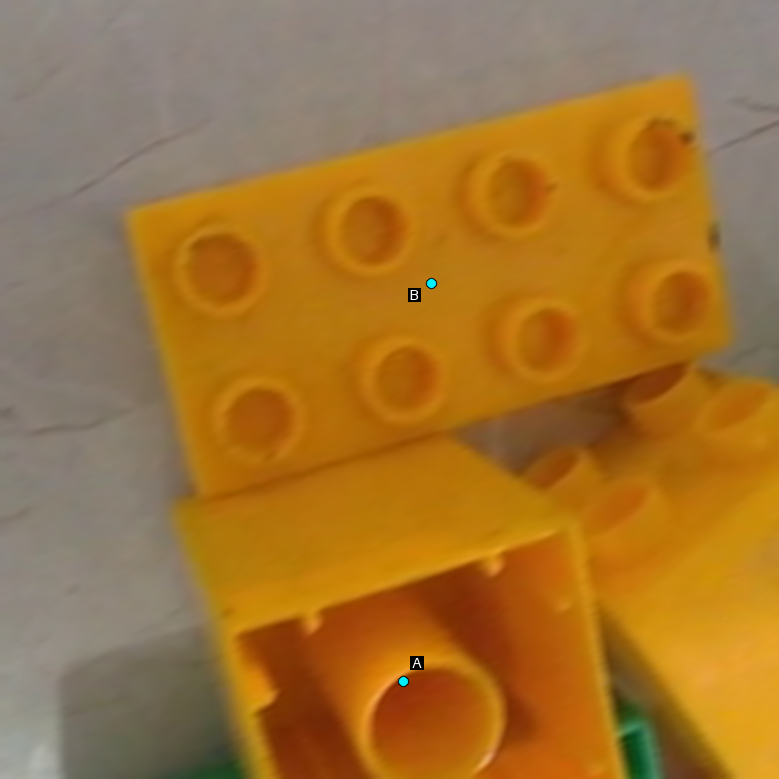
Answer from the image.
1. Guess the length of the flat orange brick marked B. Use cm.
6.3 cm
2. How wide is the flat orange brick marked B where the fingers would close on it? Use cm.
3.1 cm
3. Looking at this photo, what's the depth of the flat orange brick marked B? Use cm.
12.9 cm
